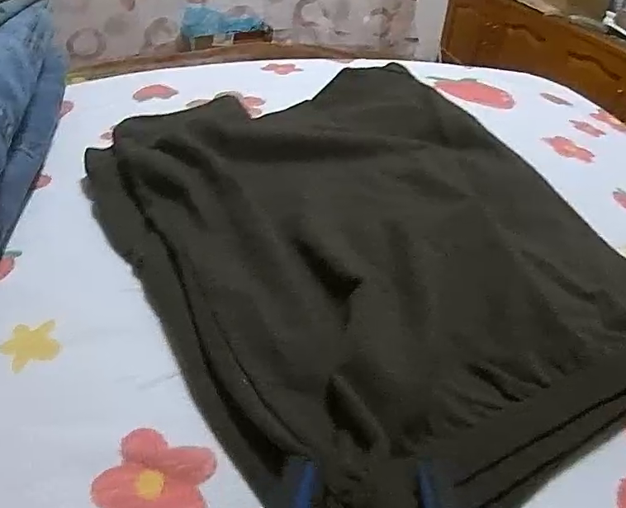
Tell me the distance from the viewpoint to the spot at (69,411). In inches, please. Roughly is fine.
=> ~6 in
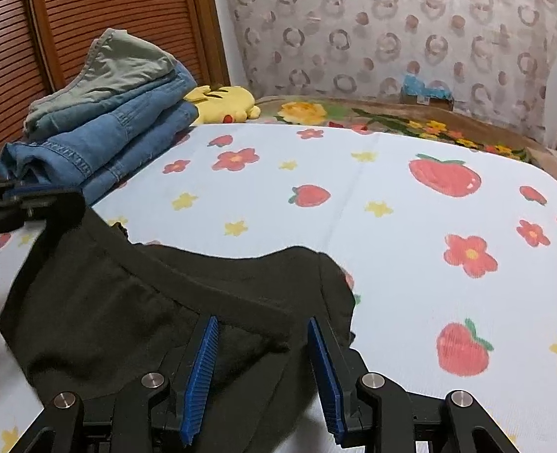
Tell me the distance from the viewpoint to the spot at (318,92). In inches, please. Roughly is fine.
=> ~84 in
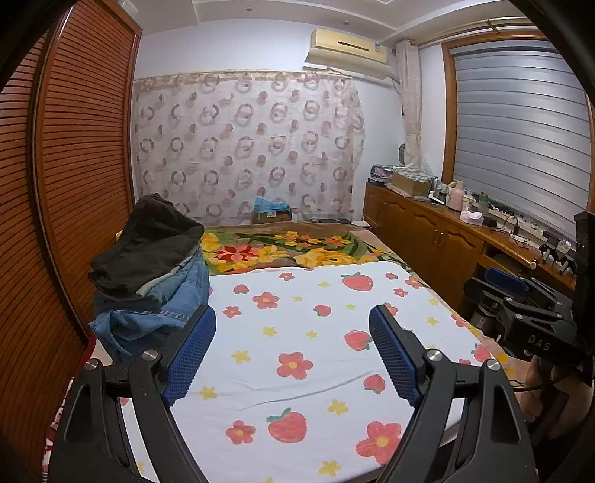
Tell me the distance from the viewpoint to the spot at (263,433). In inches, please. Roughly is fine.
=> ~8 in
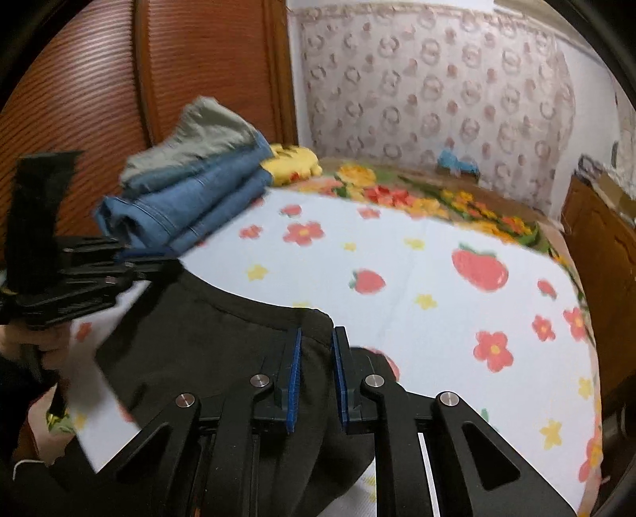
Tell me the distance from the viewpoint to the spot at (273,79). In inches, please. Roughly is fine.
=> ~41 in
